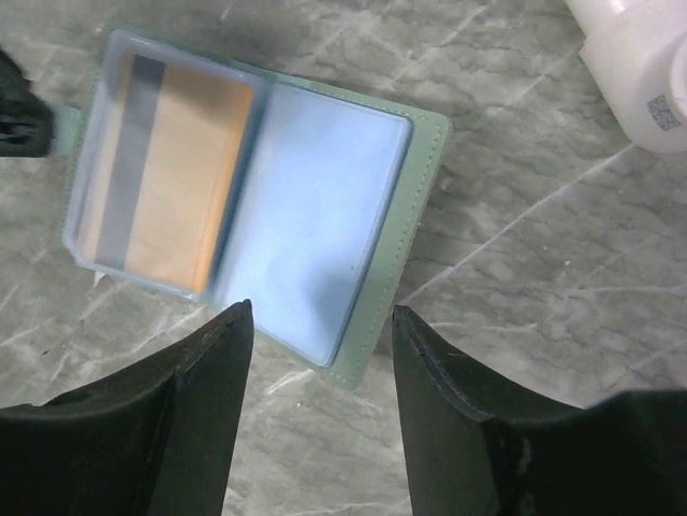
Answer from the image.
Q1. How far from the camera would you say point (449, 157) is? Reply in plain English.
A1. Roughly 19 centimetres from the viewpoint.

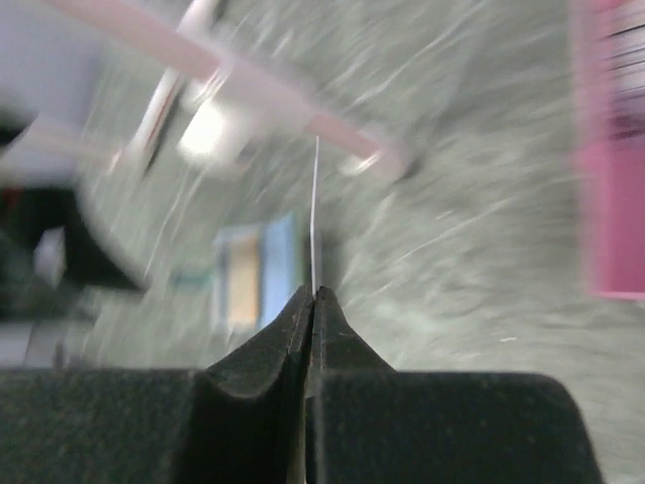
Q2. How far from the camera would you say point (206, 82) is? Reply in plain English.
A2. Roughly 20 centimetres from the viewpoint.

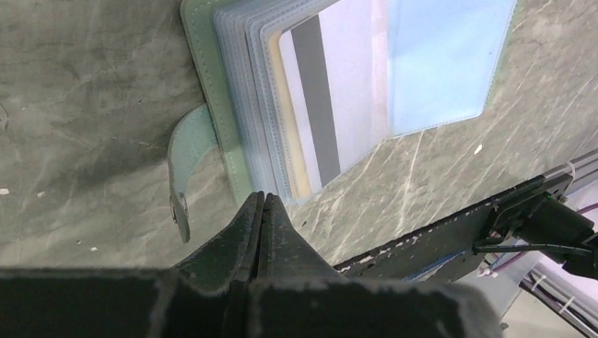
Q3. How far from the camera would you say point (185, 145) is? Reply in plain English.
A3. Roughly 16 centimetres from the viewpoint.

